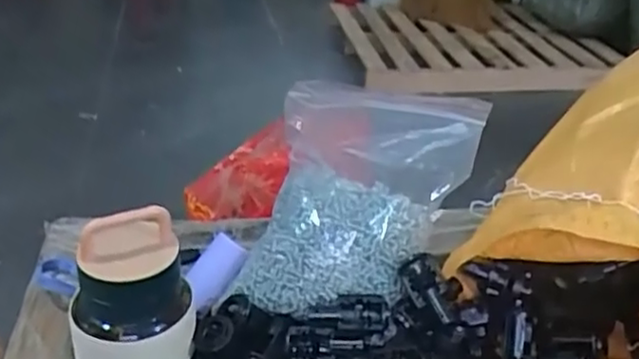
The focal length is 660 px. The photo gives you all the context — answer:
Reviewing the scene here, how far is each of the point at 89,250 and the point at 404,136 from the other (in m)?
0.250

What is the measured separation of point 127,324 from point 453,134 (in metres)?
0.282

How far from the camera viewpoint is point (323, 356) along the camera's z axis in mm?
449

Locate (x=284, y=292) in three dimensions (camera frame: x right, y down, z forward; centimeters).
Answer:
(-2.5, 8.0, 46.7)

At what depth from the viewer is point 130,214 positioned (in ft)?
1.328

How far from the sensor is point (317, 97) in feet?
1.564

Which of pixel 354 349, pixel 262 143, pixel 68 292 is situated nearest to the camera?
pixel 354 349

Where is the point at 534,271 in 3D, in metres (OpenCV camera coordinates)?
(0.166, 0.071, 0.509)

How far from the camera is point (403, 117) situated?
50.9 cm

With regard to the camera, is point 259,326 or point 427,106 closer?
point 259,326

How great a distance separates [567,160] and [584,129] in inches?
1.12

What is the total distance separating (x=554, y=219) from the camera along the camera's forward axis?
40.5 centimetres

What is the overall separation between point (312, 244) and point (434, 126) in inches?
5.58

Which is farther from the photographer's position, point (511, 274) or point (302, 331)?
point (511, 274)

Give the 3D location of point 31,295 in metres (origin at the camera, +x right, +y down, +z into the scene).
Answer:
(-0.214, 0.086, 0.495)

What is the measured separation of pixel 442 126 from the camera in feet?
1.718

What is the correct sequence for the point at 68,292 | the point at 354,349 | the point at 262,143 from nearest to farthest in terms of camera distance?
the point at 354,349, the point at 68,292, the point at 262,143

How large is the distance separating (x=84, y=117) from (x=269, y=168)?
74.38 inches

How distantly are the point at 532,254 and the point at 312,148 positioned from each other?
0.177 meters

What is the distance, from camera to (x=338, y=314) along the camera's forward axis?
0.446 metres

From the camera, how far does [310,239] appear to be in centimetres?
46.3

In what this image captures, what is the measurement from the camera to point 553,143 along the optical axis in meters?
0.497

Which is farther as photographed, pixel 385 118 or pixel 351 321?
pixel 385 118
